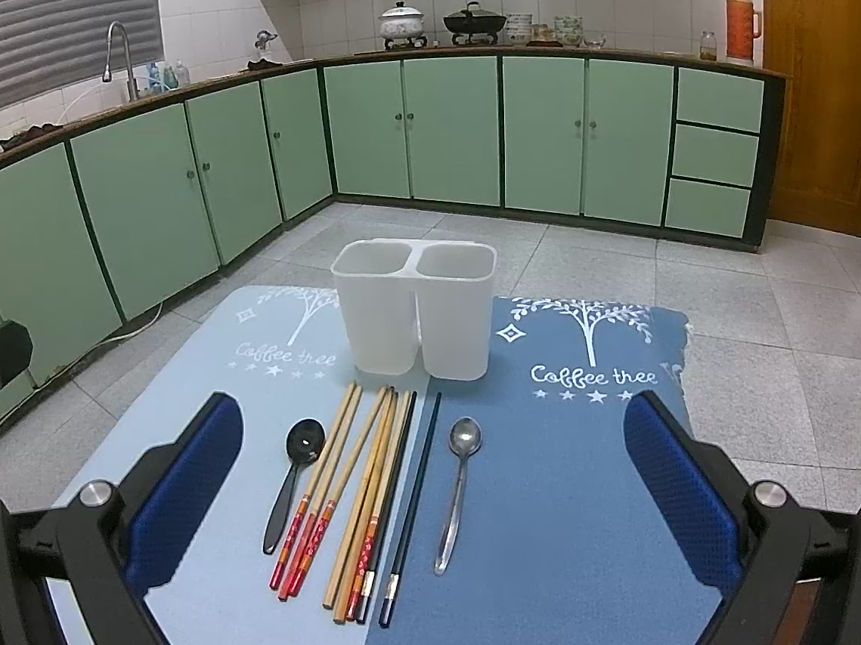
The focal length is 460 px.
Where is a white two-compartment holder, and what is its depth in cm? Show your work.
Position in the image: (409, 294)
Edges: (340, 302), (491, 312)
Span in the image = √((491 − 340)² + (312 − 302)²) = 151 px
Actual span ≈ 14.2 cm
Depth = focal length × actual span ÷ span in the image = 460 × 14.2 ÷ 151 = 43.3 cm
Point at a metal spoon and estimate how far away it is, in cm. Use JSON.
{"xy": [463, 434], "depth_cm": 38.8}
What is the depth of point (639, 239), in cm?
187.5
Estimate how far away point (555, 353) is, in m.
0.485
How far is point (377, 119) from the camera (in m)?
2.168
